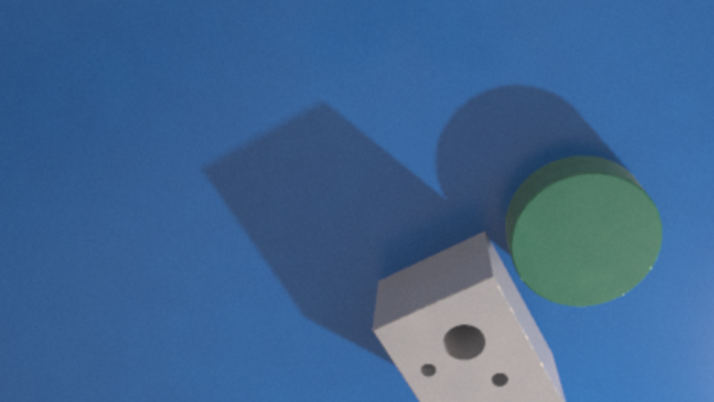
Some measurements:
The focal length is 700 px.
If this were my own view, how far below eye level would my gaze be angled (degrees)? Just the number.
67
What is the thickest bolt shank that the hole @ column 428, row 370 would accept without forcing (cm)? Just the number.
0.7
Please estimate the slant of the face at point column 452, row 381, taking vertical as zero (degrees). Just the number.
90
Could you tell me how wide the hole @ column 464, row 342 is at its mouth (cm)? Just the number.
1.7
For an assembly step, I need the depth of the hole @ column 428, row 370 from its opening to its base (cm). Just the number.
0.6
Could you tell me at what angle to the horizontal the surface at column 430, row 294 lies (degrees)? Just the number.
89
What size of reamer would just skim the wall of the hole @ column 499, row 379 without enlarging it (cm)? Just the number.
0.7
